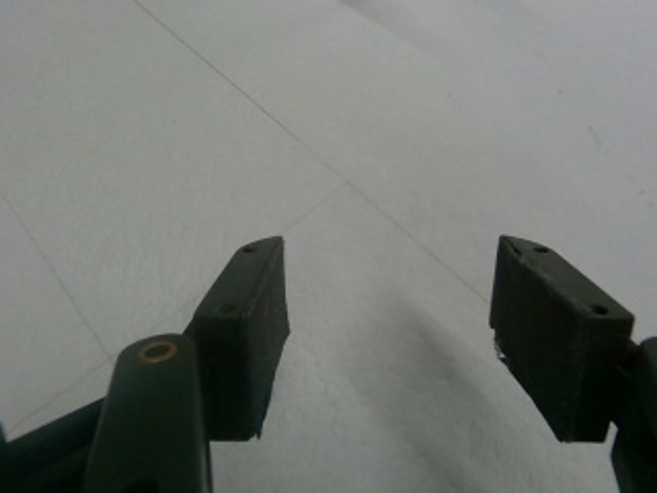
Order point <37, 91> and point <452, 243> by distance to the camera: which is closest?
point <452, 243>

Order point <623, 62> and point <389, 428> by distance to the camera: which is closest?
point <389, 428>

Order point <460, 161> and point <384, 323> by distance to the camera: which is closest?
point <384, 323>

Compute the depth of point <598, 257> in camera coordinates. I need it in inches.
around 5.6 in

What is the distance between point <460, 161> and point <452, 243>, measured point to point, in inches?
around 1.4 in

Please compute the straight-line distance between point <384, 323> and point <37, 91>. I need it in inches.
around 6.7 in

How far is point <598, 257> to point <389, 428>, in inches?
around 3.5 in

